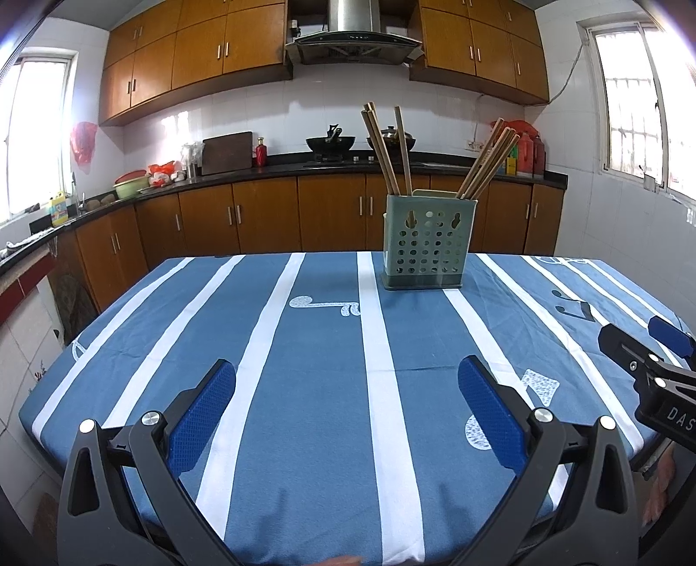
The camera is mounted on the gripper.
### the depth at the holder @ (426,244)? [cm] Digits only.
37.5

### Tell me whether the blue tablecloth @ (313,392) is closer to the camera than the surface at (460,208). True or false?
True

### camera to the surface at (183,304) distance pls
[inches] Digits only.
14.4

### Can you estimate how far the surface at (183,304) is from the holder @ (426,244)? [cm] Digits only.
38.2

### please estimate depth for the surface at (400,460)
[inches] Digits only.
6.5

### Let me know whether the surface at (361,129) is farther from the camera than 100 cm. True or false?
True

